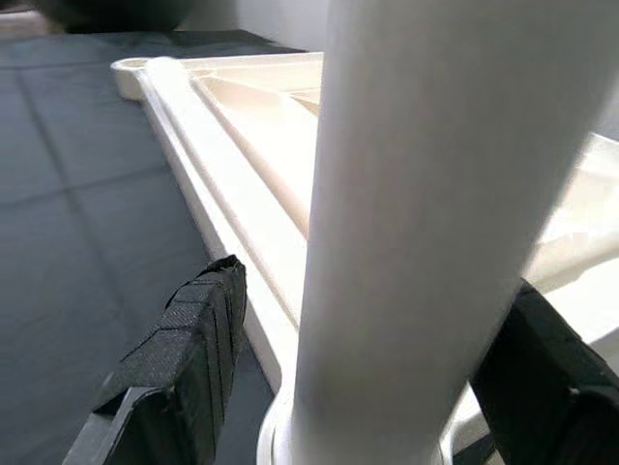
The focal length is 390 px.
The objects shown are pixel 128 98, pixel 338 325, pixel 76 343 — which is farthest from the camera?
pixel 128 98

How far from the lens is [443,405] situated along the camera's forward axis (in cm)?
7.8

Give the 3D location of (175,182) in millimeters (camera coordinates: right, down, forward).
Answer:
(-100, -30, 291)

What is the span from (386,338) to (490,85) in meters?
0.040

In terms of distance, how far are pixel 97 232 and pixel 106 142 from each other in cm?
12.9

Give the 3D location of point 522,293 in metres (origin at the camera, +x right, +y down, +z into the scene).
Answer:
(0.039, 0.013, 0.074)

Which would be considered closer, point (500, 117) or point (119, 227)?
point (500, 117)

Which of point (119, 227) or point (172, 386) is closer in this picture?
point (172, 386)

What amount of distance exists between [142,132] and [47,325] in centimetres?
21.7

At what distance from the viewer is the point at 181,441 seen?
0.062 meters

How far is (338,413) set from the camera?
81 millimetres

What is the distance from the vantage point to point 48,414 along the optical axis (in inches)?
5.99

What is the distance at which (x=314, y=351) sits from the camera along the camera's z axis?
0.080 m

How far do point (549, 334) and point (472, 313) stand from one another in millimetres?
15

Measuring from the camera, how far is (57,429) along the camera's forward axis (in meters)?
0.147

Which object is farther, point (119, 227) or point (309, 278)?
point (119, 227)

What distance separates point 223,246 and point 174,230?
0.197ft

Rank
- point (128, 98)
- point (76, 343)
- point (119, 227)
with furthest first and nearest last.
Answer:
point (128, 98) > point (119, 227) > point (76, 343)

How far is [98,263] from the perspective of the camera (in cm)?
22.1

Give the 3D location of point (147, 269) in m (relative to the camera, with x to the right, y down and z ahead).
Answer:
(-0.091, 0.025, 0.219)

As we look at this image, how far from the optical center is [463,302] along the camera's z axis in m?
0.061

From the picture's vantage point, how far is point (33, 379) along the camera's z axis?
0.535ft

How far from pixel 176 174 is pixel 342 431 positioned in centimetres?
25.0
